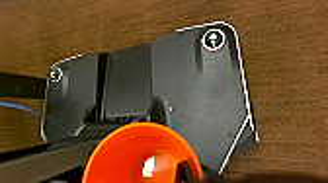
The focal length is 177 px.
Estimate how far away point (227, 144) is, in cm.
38.0
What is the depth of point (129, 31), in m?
0.661
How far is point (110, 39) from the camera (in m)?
0.681
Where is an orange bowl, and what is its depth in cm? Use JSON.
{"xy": [139, 152], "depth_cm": 16.9}
